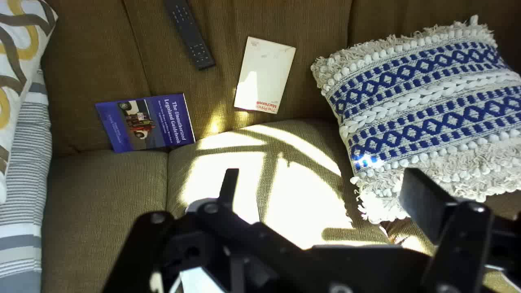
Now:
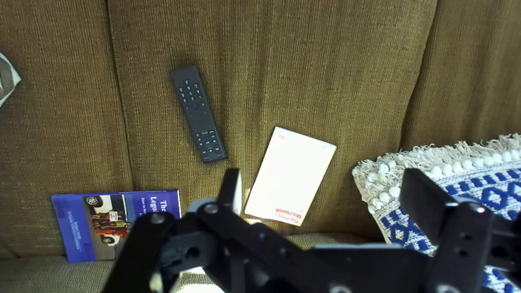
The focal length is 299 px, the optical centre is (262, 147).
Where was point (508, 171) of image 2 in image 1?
[420, 53]
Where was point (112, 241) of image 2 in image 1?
[142, 135]
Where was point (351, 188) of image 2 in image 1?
[311, 81]
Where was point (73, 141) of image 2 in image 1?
[103, 61]
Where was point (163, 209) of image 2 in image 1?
[175, 108]
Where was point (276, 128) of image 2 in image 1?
[249, 38]
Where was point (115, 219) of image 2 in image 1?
[142, 118]
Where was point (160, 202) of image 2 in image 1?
[172, 103]
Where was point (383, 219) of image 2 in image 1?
[331, 98]
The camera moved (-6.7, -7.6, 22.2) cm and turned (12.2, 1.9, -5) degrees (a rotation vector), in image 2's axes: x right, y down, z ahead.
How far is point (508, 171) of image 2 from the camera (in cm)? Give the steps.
Match in image 1: (420, 53)
Lens distortion: small
Without the rotation = (420, 53) rotated by (-12.2, -1.9, 5) degrees = (406, 133)
Shift in x = 406 − 508 = -102 px
Pixels from centre = 406 − 262 = 144 px
Depth = (focal length × move right − pixels from centre × move ahead) / shift = (299 × (-6.7) − 144 × 22.2) / (-102) = (-2003.3 − 3196.8) / (-102) = -5200.1 / (-102) = 51.0 cm
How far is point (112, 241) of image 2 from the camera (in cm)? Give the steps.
Match in image 1: (142, 135)
Lens distortion: small
Without the rotation = (142, 135) rotated by (-12.2, -1.9, 5) degrees = (128, 188)
Shift in y = 188 − 241 = -53 px
Pixels from centre = 188 − 147 = 41 px
Depth = (focal length × move down − pixels from centre × move ahead) / shift = (299 × (-7.6) − 41 × 22.2) / (-53) = (-2272.4 − 910.2) / (-53) = -3182.6 / (-53) = 60.0 cm
